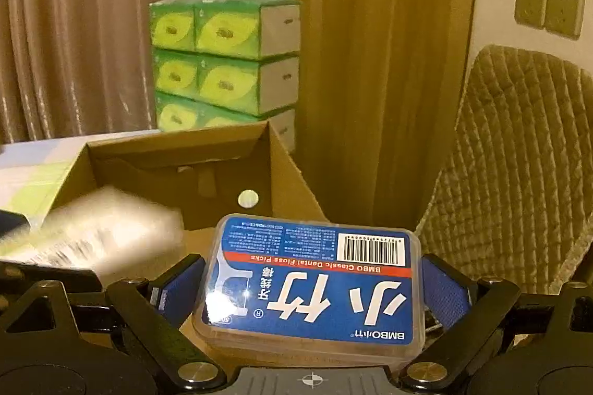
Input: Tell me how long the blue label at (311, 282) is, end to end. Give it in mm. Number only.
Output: 66
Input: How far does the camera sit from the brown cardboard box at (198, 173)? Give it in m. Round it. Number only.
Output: 0.43
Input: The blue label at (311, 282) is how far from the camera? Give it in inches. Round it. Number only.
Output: 5
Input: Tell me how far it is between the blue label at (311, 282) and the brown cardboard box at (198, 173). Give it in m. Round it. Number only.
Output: 0.33
